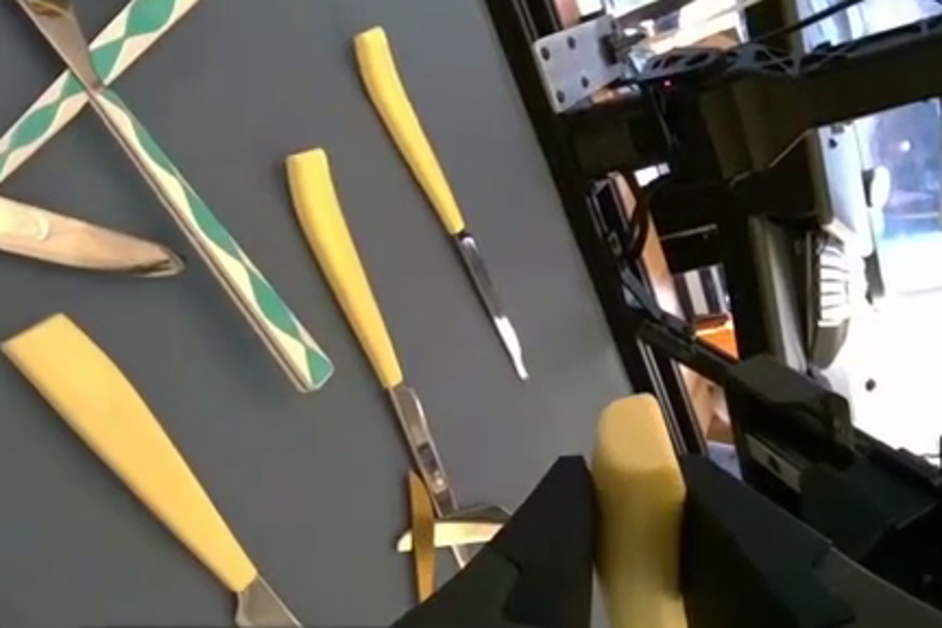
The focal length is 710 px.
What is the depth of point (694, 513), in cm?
8.9
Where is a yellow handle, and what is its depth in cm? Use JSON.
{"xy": [51, 352], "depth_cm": 20.3}
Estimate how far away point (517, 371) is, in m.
0.440
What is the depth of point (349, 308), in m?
0.317
